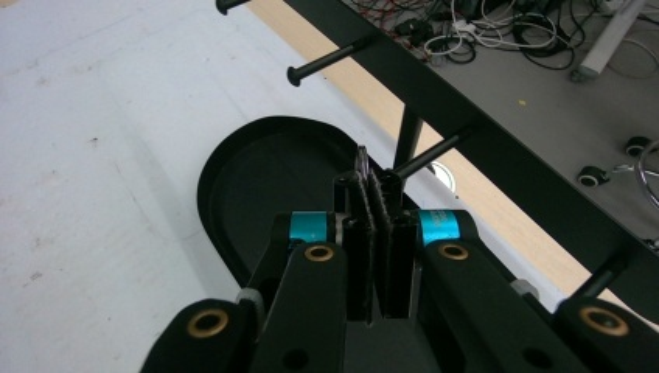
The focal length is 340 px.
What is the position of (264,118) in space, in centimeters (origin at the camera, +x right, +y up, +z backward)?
(-6.3, 6.6, -33.2)

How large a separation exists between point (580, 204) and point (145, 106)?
16.27 inches

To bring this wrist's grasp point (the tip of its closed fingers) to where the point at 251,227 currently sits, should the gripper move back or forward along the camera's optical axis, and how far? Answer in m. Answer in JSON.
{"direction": "forward", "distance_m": 0.201}

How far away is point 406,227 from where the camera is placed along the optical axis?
0.260ft

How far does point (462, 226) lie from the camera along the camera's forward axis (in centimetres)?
8.4

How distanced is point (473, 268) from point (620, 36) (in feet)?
5.652

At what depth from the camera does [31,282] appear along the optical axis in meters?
0.296

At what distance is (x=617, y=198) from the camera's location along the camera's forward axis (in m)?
1.073

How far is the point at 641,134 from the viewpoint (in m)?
1.173

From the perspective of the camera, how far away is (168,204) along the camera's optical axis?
0.327 metres

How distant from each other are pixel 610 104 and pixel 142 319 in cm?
158.0

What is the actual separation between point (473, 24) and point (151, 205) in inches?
59.37

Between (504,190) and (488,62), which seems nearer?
(504,190)

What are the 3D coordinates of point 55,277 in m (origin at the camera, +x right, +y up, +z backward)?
(-0.243, -0.081, -0.297)

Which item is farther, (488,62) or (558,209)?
(488,62)

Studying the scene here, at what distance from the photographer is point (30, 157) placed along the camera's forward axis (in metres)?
0.356

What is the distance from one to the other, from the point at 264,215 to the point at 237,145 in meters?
0.078

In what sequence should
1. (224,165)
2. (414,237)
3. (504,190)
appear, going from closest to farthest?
(414,237) → (504,190) → (224,165)

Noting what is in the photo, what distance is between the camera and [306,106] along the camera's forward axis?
1.246 feet

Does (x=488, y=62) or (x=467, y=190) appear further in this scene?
(x=488, y=62)

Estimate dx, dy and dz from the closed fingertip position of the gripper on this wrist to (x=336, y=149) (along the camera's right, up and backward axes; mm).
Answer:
(-2, 43, -231)

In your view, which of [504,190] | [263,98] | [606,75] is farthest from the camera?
[606,75]

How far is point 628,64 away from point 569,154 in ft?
1.765

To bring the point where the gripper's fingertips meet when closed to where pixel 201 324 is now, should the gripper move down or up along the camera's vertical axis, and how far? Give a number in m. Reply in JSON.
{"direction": "down", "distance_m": 0.016}

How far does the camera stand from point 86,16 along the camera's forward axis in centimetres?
46.1

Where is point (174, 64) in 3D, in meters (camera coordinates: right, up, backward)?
(-0.191, 0.150, -0.416)

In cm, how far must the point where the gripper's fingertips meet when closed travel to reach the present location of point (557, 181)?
7.1
